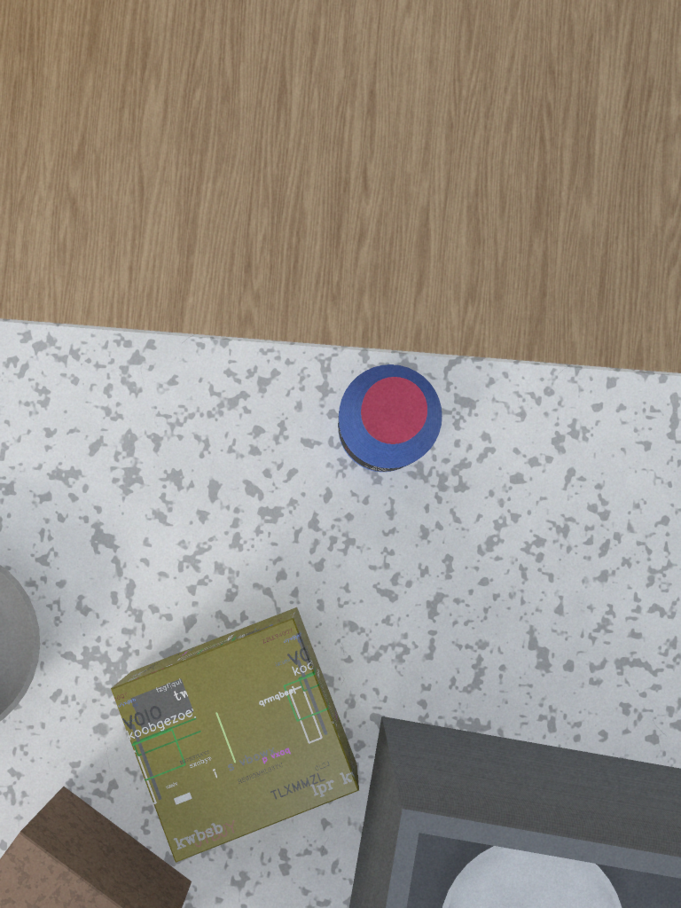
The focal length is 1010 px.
Q: Give me the depth of the box at pixel (236, 734). Reply in plain English.
A: It's about 50.9 centimeters away.
Q: Give me the depth of the bottle at pixel (388, 418). Reply in plain English.
A: It's about 46.0 centimeters away.
Q: Give me the depth of the spot at pixel (630, 120). Reply in plain English.
A: It's about 122.7 centimeters away.
